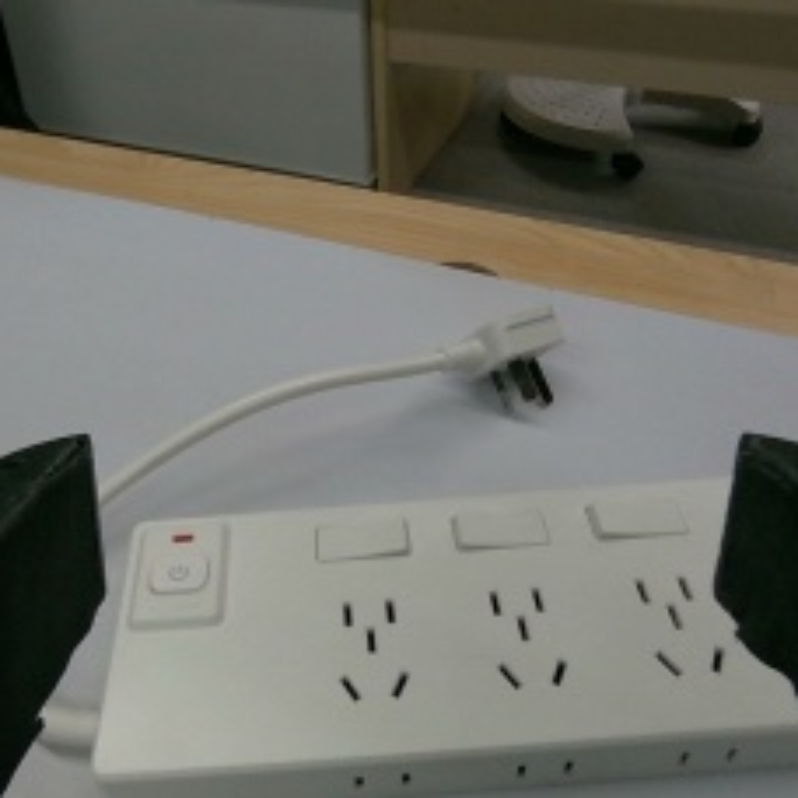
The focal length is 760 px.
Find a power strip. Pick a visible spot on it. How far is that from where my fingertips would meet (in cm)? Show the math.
Where the fingertips would meet: at (401, 463), depth: about 11.2 cm
Power strip: at (442, 638), depth: about 21.8 cm
Forward = object depth - fingertip depth = 21.8 - 11.2 = 10.6 cm
Right of the fingertips: about 2.0 cm
Down from the fingertips: about 5.6 cm
Straight-line distance = sqrt(forward^2 + right^2 + down^2) = sqrt(10.6^2 + 2.0^2 + 5.6^2) = 12.2 cm
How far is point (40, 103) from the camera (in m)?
1.827
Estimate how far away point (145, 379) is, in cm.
34.6
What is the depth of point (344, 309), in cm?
37.6
